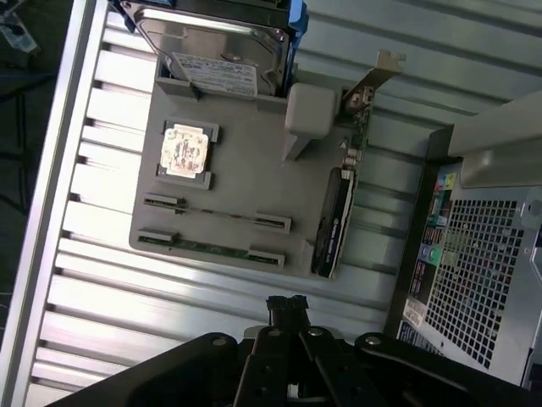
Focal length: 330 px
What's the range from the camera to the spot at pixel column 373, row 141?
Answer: It's roughly 0.347 meters from the lens.
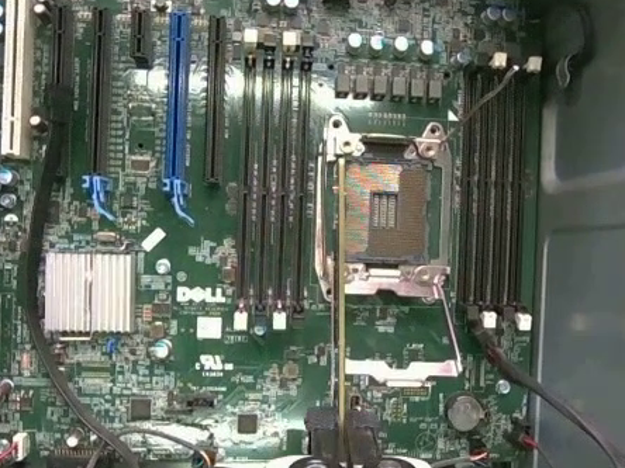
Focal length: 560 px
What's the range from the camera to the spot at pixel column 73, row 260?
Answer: It's roughly 0.291 meters from the lens.
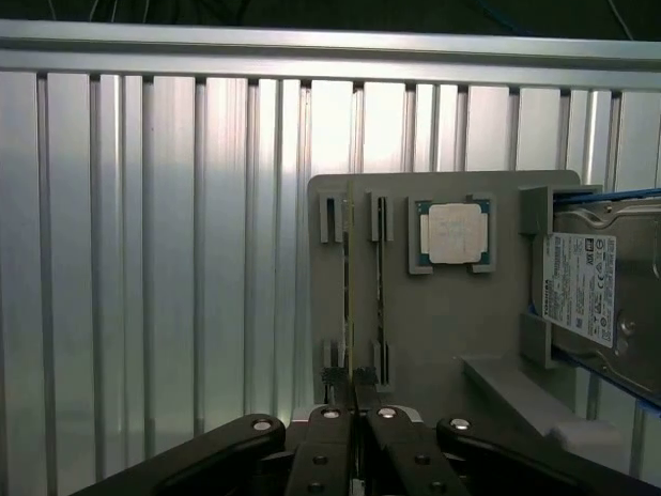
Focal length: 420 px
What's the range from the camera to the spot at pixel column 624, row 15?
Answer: It's roughly 1.173 meters from the lens.
